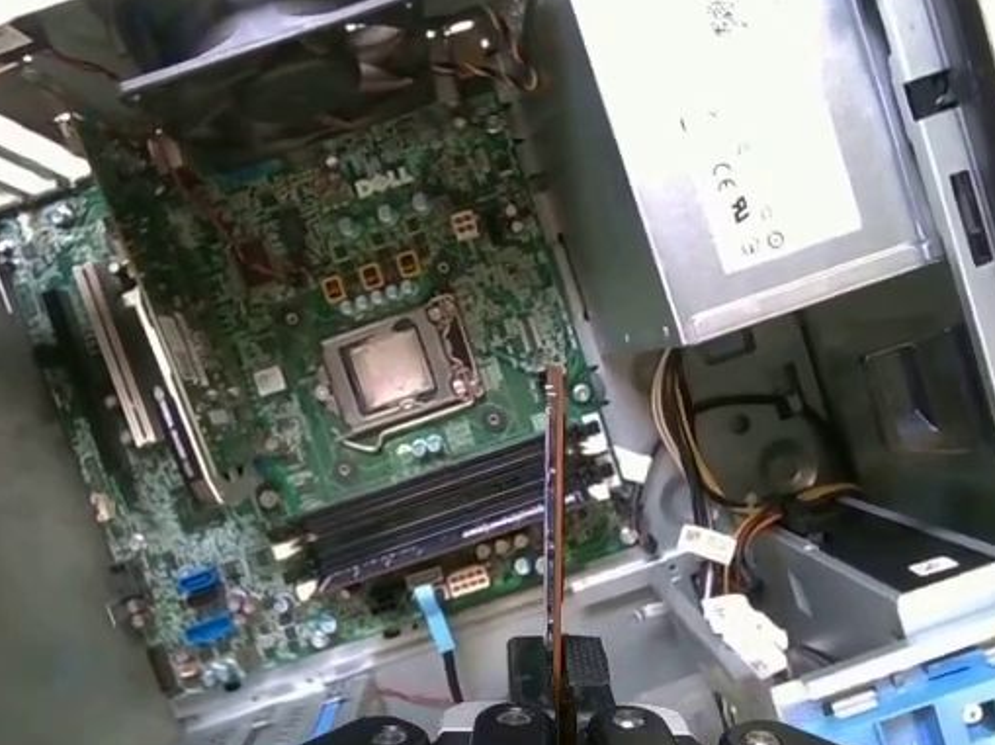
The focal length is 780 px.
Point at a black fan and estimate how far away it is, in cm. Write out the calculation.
Pixel: (266, 53)
Edge pixels: (144, 71), (423, 31)
Span in the image = √((423 − 144)² + (71 − 31)²) = 282 px
Actual span ≈ 8.4 cm
Distance = focal length × actual span ÷ span in the image = 780 × 8.4 ÷ 282 = 23.2 cm
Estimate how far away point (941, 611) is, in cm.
23.2
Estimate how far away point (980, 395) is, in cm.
22.8
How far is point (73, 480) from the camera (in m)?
0.363
